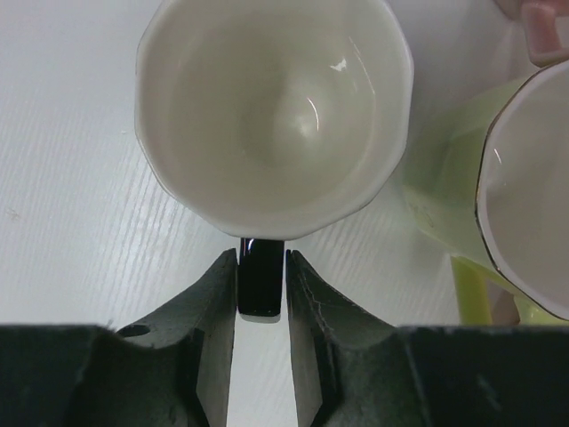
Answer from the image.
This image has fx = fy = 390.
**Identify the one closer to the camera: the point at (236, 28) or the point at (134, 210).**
point at (236, 28)

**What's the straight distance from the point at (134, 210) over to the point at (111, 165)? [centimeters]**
3.0

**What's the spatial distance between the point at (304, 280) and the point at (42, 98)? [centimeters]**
20.8

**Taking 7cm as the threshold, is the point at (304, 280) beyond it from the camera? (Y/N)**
Y

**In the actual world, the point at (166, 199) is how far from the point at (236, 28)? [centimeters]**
13.1

